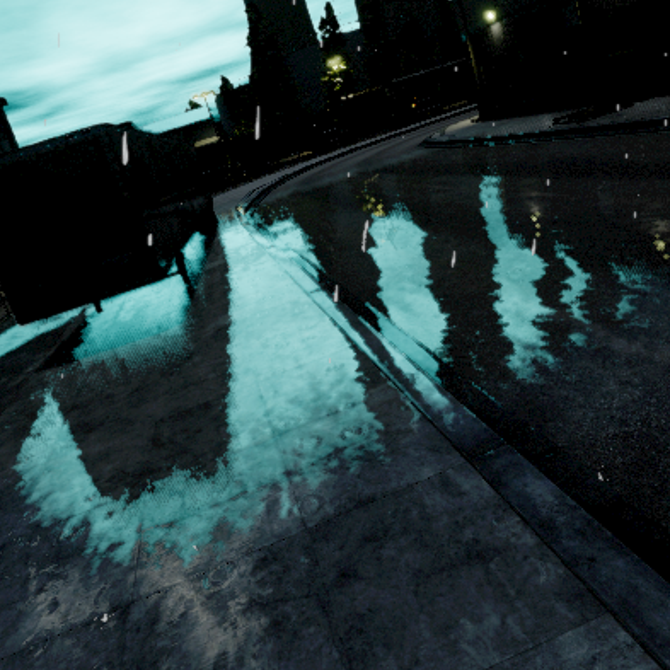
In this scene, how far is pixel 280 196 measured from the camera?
28774 millimetres

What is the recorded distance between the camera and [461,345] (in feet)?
21.5

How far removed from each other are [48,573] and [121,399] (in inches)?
123

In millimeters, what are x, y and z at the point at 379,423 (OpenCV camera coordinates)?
(373, 738, 5008)

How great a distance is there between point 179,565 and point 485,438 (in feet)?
7.85

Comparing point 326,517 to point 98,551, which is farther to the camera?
point 98,551

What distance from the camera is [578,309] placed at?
655cm

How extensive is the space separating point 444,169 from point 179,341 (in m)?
14.7

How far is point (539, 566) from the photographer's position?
3269 mm

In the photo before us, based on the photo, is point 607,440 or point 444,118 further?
point 444,118

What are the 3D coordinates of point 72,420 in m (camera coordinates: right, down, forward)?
(-3.42, 1.06, 7.10)

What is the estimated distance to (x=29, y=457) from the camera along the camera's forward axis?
21.0 ft

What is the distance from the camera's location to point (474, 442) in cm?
436

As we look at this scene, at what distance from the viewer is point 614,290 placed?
6735mm

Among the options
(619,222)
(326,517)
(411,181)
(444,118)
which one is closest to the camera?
(326,517)

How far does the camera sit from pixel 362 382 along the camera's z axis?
5.80m

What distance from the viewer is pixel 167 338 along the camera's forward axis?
30.4ft

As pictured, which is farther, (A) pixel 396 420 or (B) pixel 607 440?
(A) pixel 396 420

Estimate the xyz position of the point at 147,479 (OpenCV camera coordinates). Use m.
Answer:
(-1.76, 1.31, 5.24)

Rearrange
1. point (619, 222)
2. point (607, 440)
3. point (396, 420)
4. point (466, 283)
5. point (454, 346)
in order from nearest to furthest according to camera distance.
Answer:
point (607, 440) < point (396, 420) < point (454, 346) < point (466, 283) < point (619, 222)

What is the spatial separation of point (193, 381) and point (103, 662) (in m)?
3.94

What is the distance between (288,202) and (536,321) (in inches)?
802

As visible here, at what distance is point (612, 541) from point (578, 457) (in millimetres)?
1155
